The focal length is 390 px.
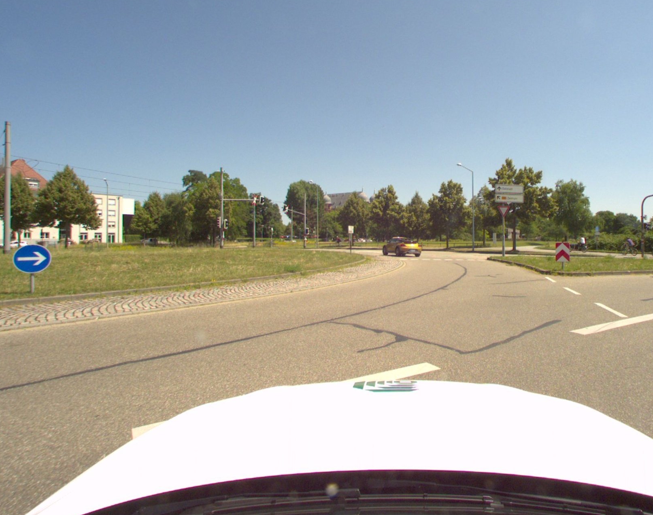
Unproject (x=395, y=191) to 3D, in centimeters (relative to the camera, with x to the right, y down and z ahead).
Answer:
(1006, -956, 5672)

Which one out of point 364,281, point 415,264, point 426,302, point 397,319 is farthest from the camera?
point 415,264

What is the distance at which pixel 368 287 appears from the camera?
10.9m

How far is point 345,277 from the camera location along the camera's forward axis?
13.0 metres

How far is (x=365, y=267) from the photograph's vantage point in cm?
1686

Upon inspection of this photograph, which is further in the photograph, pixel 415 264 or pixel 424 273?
pixel 415 264

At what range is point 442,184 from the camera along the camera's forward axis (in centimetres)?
4887

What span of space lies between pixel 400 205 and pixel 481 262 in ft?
121

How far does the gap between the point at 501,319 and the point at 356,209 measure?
211 ft

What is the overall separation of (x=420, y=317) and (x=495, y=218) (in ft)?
132

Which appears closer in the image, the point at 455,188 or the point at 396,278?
the point at 396,278

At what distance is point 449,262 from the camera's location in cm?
2096

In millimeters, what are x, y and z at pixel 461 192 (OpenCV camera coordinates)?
(17508, -8407, 49264)

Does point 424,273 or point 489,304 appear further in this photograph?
point 424,273

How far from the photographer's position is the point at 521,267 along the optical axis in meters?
16.7

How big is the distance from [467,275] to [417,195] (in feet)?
168

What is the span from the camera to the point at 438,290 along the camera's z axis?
1060 cm

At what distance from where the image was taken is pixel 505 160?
137 feet

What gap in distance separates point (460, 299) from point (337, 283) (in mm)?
4195

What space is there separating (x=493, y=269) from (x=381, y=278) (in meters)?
6.48

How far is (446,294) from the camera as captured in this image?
385 inches

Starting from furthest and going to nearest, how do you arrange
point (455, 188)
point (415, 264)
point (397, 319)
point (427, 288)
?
point (455, 188), point (415, 264), point (427, 288), point (397, 319)

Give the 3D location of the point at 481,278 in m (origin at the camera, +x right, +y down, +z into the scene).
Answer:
(5.40, 0.75, 13.28)
